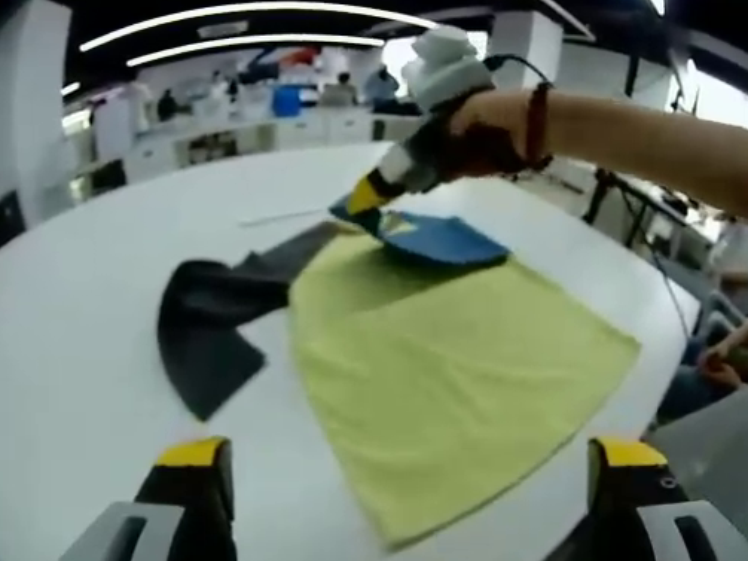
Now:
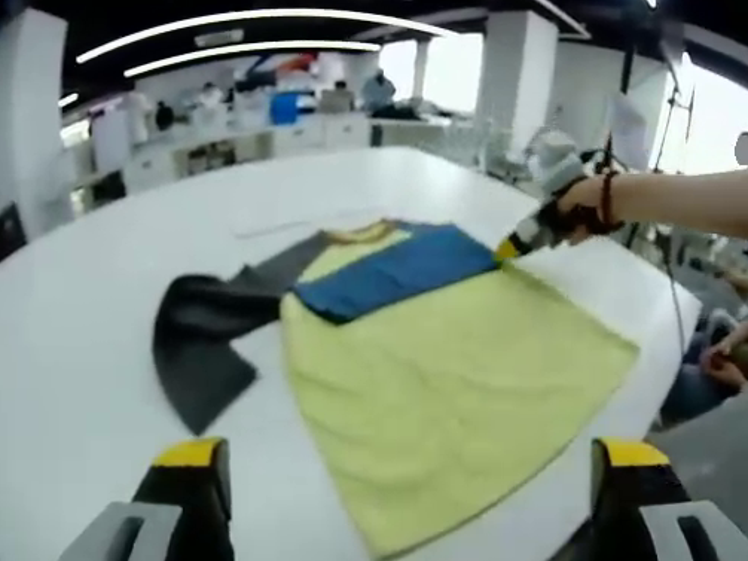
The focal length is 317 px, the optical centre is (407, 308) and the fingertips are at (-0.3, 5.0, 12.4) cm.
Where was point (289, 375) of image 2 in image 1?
[296, 362]
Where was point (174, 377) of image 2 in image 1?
[179, 362]
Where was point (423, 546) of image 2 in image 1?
[431, 535]
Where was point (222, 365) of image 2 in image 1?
[229, 350]
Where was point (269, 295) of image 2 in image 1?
[277, 281]
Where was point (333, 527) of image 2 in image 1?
[342, 514]
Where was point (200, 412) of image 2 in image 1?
[206, 398]
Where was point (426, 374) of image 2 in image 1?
[432, 363]
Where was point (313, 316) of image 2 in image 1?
[320, 303]
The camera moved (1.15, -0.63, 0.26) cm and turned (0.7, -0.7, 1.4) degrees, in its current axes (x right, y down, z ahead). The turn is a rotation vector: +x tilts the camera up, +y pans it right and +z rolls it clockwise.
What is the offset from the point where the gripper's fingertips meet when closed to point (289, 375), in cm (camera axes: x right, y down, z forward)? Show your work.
In image 1: (296, 362)
Lens distortion: too large to triangulate
Depth by eye ≈ 26.6 cm
Right of the camera ≈ -10.6 cm
Down from the camera ≈ 6.0 cm
From the fingertips = (right, down, depth) - fingertips = (-10.6, 6.0, 26.6) - (-0.3, 5.0, 12.4) = (-10.3, 1.0, 14.2) cm
Between the fingers? no
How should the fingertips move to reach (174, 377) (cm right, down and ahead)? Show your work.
In image 1: (179, 362)
Lens distortion: too large to triangulate
Depth by eye ≈ 23.4 cm
Right of the camera ≈ -21.9 cm
Down from the camera ≈ 6.4 cm
From the fingertips = (right, down, depth) - fingertips = (-21.9, 6.4, 23.4) - (-0.3, 5.0, 12.4) = (-21.6, 1.4, 11.0) cm
Between the fingers? no
